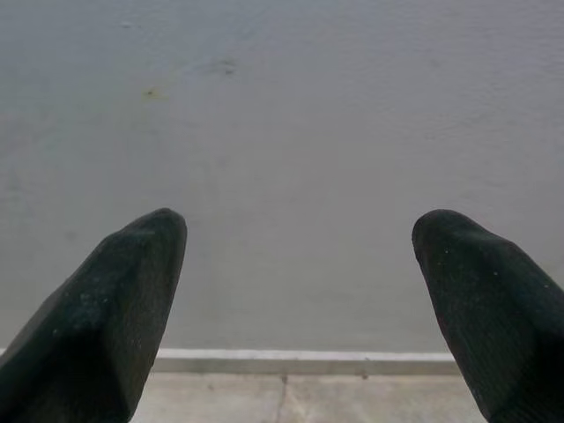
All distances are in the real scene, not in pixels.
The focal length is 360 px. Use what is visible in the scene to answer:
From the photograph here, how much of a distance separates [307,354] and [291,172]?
496 mm

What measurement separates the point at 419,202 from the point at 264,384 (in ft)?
1.890

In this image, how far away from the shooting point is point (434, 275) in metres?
0.090

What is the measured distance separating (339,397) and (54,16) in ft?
2.680

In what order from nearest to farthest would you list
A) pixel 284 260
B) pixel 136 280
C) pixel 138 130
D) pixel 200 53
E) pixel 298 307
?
pixel 136 280 → pixel 200 53 → pixel 138 130 → pixel 284 260 → pixel 298 307

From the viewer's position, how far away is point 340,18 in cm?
30.4

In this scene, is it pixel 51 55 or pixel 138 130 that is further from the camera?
pixel 138 130

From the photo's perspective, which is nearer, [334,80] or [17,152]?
[334,80]

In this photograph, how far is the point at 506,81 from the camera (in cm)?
34.1

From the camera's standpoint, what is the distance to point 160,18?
0.303 meters

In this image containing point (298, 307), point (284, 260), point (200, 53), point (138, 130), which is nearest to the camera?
point (200, 53)

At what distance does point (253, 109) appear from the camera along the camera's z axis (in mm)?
362

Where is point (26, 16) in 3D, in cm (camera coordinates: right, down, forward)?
(-21.5, -16.2, 30.2)

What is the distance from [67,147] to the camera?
1.296ft

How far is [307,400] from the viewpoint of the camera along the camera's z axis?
2.547ft

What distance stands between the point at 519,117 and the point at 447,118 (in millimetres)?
75

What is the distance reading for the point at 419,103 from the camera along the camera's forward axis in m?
0.358

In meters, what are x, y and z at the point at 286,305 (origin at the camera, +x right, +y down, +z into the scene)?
(0.010, 0.168, 0.614)

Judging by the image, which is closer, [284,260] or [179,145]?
[179,145]

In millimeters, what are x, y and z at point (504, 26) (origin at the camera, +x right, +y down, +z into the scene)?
(195, -158, 309)

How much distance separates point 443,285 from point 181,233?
0.223 feet

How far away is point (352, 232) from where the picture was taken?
485 millimetres

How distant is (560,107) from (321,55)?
0.251 metres
